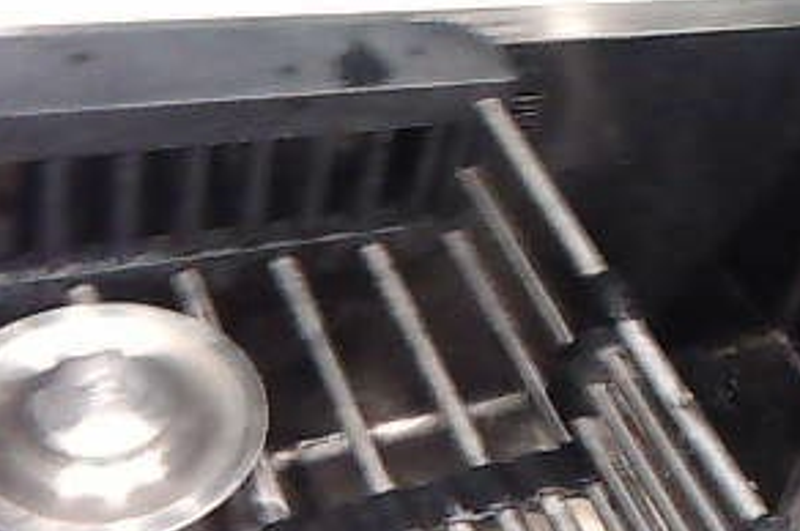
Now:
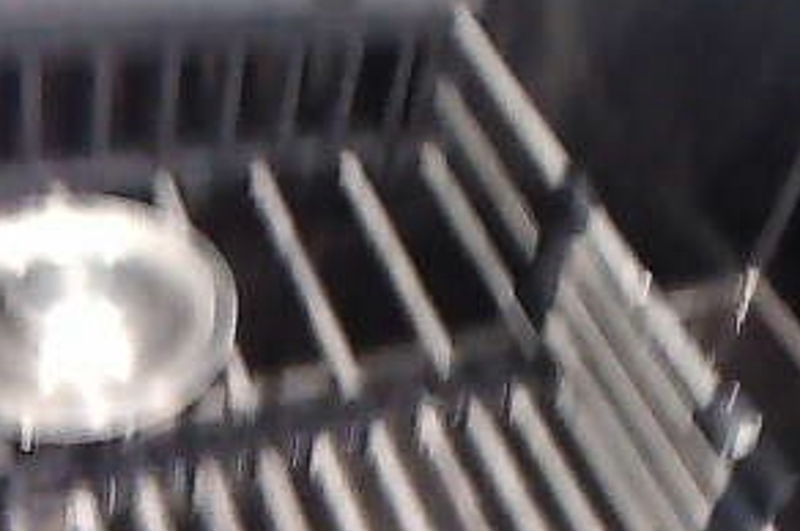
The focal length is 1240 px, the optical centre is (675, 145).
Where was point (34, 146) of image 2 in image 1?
[56, 244]
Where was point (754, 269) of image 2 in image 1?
[782, 329]
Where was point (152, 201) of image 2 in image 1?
[178, 307]
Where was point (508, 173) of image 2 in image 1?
[537, 261]
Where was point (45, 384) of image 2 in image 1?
[68, 494]
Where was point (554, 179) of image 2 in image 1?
[585, 270]
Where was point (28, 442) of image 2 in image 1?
out of view
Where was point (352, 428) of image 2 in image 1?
out of view
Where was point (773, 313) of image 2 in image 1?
out of view
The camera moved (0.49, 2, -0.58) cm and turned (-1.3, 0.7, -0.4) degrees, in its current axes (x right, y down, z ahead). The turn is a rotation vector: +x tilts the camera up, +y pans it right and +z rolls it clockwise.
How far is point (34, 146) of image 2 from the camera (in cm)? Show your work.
In image 1: (56, 244)
Lens distortion: small
Without the rotation = (56, 244) rotated by (1.3, -0.7, 0.4) degrees = (37, 212)
Disparity in y = 212 − 146 = 66 px
Pixels from centre = 212 − 145 = 67 px
Depth = (focal length × move down − pixels from centre × move ahead) ÷ disparity = (1240 × 2 − 67 × (-0.58)) ÷ 66 = (2480 − (-38.86)) ÷ 66 = 2518.86 ÷ 66 = 38.2 cm
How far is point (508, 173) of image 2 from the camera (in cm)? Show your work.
In image 1: (537, 261)
Lens distortion: small
Without the rotation = (537, 261) rotated by (1.3, -0.7, 0.4) degrees = (521, 232)
Disparity in y = 232 − 173 = 59 px
Pixels from centre = 232 − 145 = 87 px
Depth = (focal length × move down − pixels from centre × move ahead) ÷ disparity = (1240 × 2 − 87 × (-0.58)) ÷ 59 = (2480 − (-50.46)) ÷ 59 = 2530.46 ÷ 59 = 42.9 cm
